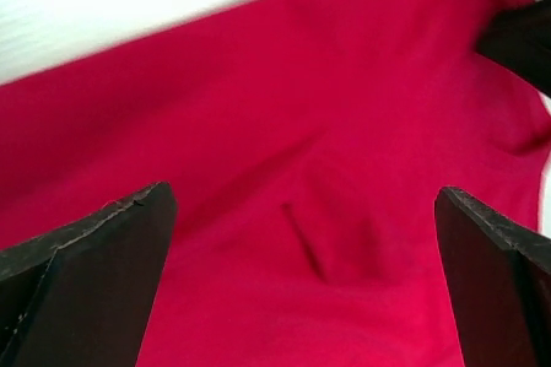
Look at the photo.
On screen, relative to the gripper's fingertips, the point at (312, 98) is higher.
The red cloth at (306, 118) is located 109mm from the end effector's fingertips.
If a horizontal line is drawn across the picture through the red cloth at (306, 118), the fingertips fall below it.
